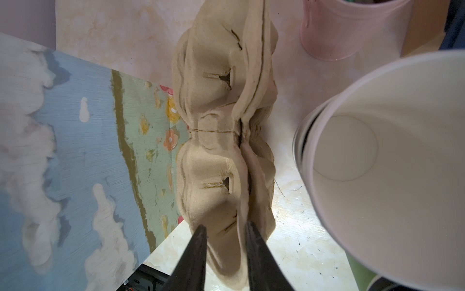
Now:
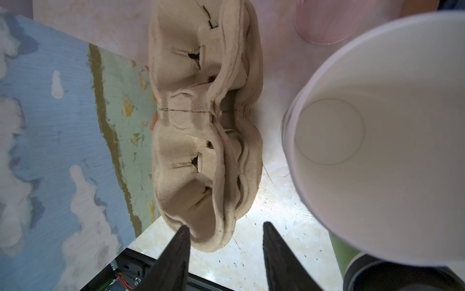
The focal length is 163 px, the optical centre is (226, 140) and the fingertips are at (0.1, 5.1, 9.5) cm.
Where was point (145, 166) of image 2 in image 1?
[159, 181]
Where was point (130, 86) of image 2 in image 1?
[146, 106]
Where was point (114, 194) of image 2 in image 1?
[131, 210]
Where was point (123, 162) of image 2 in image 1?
[139, 179]
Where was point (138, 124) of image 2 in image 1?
[153, 141]
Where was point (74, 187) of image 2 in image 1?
[96, 205]
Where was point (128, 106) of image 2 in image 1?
[144, 125]
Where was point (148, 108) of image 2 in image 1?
[162, 125]
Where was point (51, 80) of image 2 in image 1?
[79, 106]
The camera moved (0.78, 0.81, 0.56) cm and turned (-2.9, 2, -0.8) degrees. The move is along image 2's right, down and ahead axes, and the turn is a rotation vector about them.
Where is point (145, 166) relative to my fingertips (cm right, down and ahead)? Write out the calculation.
Match in image 1: (159, 181)
Lens distortion: small
Without the rotation = (159, 181) rotated by (2.9, -2, 0.8) degrees = (153, 172)
Parallax in x = 153 − 145 = 8 px, too small to triangulate
Depth by eye ≈ 22.9 cm
Right of the camera ≈ -11.5 cm
Down from the camera ≈ 3.5 cm
From the fingertips = (right, down, depth) − fingertips = (-11.5, 3.5, 22.9) − (0.1, 5.1, 9.5) = (-11.6, -1.6, 13.4) cm
If I closed now, would that point be between the fingertips? no
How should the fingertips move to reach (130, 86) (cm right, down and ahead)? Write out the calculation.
Match in image 1: (146, 106)
Lens distortion: small
Without the rotation = (146, 106) rotated by (2.9, -2, 0.8) degrees = (138, 95)
Parallax in y = 95 − 86 = 9 px, too small to triangulate
Depth by eye ≈ 20.5 cm
Right of the camera ≈ -12.1 cm
Down from the camera ≈ -6.2 cm
From the fingertips = (right, down, depth) − fingertips = (-12.1, -6.2, 20.5) − (0.1, 5.1, 9.5) = (-12.2, -11.3, 11.0) cm
If I closed now, would that point be between the fingertips? no
